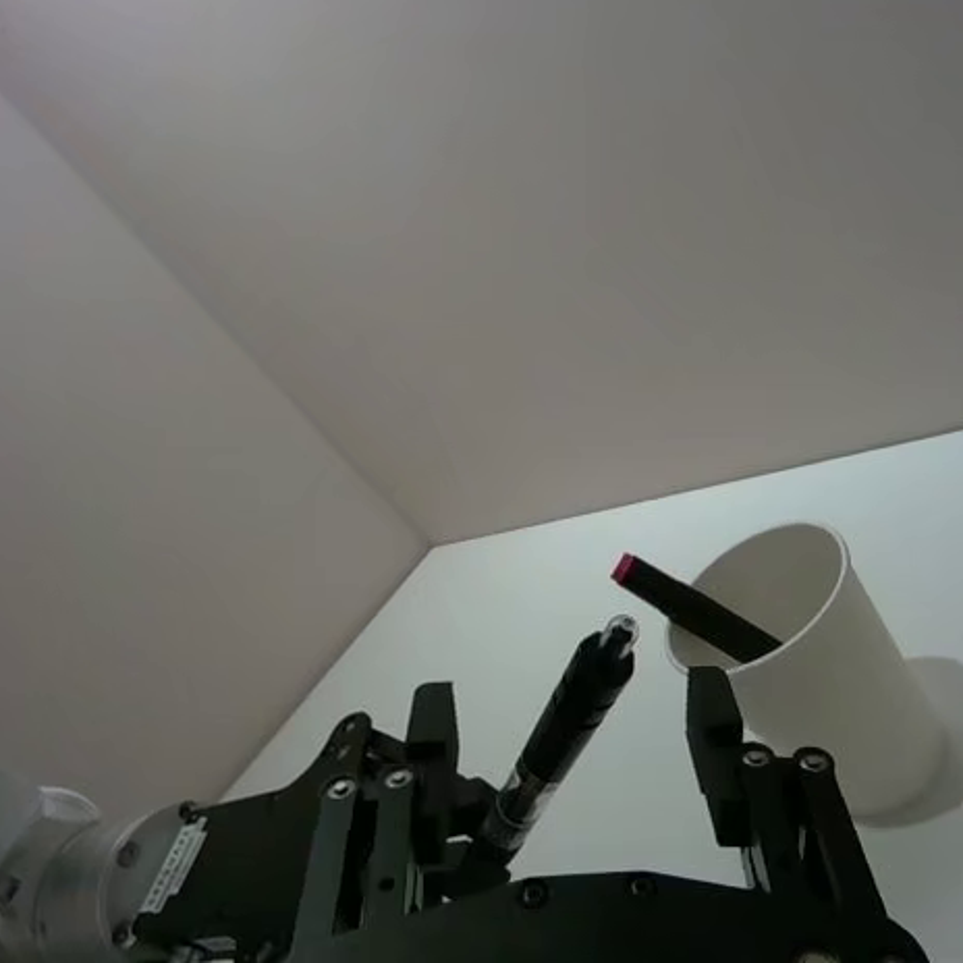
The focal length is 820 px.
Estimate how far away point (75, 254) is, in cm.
86.3
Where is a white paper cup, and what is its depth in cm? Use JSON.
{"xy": [839, 692], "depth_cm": 31.8}
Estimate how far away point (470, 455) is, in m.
0.874
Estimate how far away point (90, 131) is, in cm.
82.3
